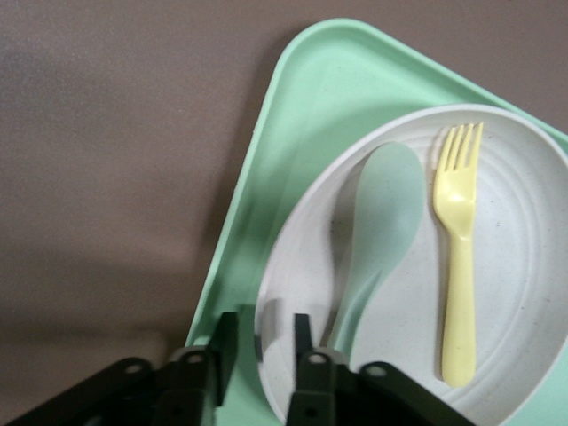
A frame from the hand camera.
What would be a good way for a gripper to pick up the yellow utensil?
Grasp it across its handle
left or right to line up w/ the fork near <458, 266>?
Right
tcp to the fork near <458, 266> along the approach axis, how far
About 15 mm
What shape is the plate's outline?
Round
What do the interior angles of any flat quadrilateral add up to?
They add up to 360 degrees.
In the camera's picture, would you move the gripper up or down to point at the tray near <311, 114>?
Up
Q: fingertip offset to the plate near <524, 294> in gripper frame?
151 mm to the right; 13 mm up; 39 mm forward
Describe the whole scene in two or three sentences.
A pale green tray rests on a brownish surface, holding a whitish plate with a light green spoon and a yellow fork on it. Two black gripper fingers reach in from the bottom of the view.
